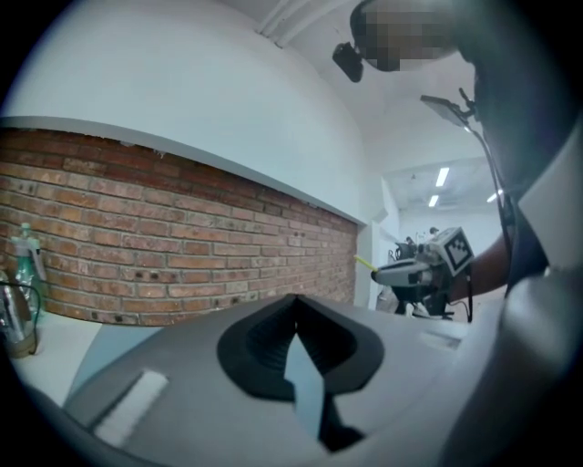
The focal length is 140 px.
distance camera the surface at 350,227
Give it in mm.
1480 mm
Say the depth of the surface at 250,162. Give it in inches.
19.8 in
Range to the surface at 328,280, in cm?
110.7 cm
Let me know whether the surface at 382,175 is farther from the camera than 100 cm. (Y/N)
Y
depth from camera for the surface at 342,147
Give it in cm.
113.9 cm
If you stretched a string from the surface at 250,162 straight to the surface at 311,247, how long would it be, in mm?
671 mm
